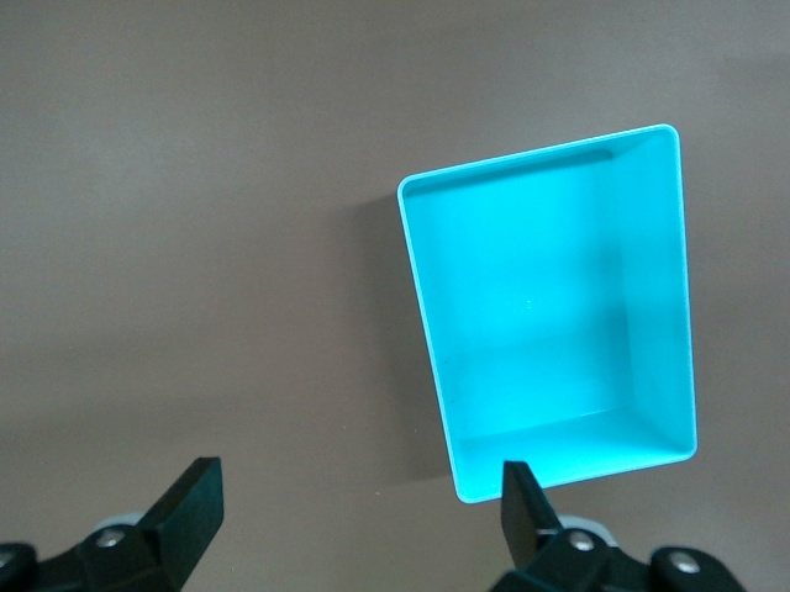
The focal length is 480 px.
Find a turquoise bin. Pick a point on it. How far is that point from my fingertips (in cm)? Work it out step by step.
Where the fingertips would meet: at (366, 471), depth ≈ 16.4 cm
Turquoise bin: at (547, 252), depth ≈ 51.5 cm
Ahead = object depth − fingertip depth = 51.5 − 16.4 = 35.1 cm
Right of the fingertips ≈ 17.2 cm
Down from the fingertips ≈ -10.9 cm
Distance = √(ahead² + right² + down²) = √(35.1² + 17.2² + (-10.9)²) = 40.6 cm
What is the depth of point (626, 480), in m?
0.581
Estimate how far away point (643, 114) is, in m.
0.487
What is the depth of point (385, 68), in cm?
47.0
